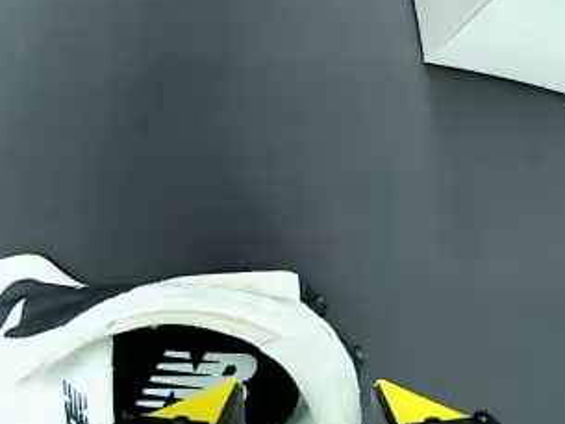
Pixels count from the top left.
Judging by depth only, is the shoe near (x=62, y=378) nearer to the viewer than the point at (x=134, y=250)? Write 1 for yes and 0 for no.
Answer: 1
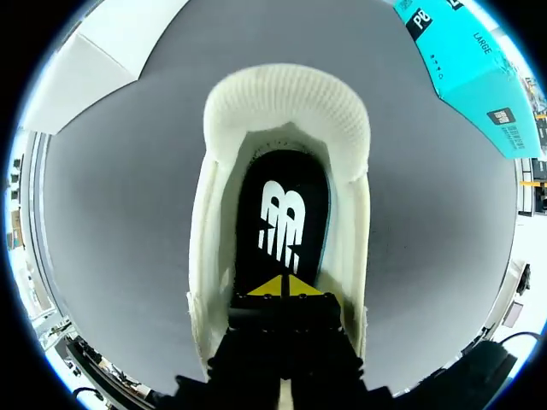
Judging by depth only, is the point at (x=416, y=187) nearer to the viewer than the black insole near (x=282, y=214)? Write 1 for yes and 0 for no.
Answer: 0
